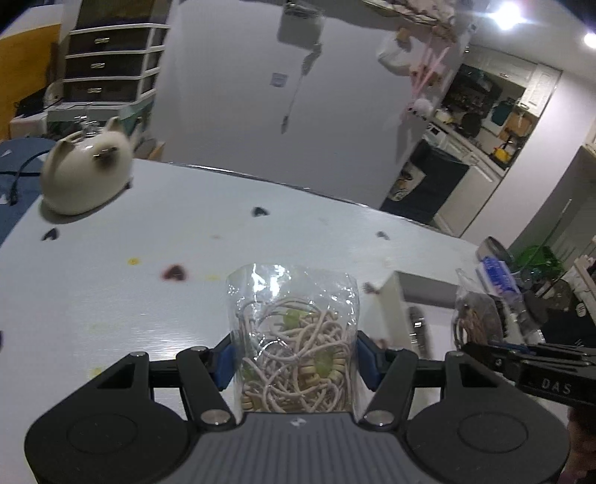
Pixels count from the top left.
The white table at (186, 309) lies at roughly three hundred six millimetres from the camera.
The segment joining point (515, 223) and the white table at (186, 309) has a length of two thousand sixty-two millimetres.
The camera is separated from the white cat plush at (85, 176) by two hundred ninety-nine millimetres.
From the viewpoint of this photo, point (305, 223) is four hundred ninety-seven millimetres away.
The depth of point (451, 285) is four hundred thirty-nine millimetres.
